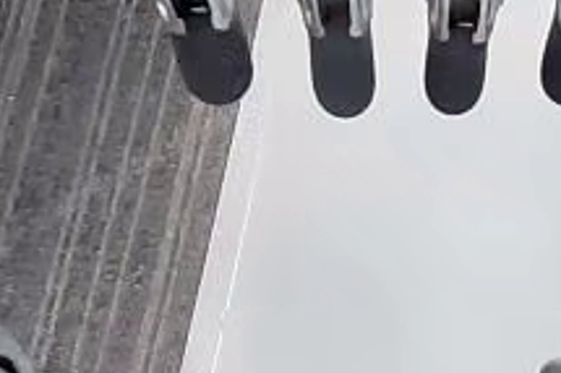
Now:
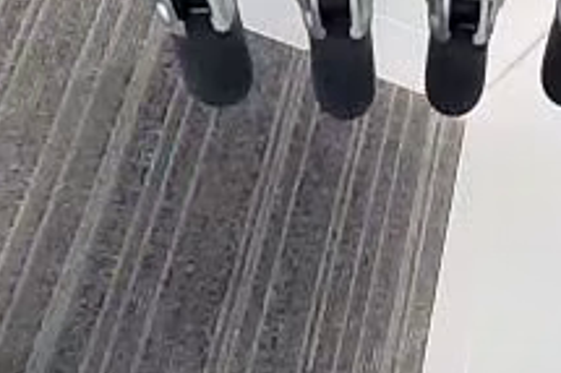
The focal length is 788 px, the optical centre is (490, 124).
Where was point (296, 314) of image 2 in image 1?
[83, 84]
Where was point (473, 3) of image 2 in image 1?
on the gripper
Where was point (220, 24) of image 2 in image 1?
on the gripper
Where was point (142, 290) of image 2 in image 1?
out of view
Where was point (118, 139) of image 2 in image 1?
out of view
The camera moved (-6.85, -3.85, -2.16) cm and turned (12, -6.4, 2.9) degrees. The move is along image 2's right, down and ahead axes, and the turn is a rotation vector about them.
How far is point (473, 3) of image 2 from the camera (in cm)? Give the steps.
In image 1: it moves with the camera, so can't triangulate
Depth ≈ 15.5 cm
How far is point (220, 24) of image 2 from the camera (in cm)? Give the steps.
In image 1: it moves with the camera, so can't triangulate
Depth ≈ 14.4 cm
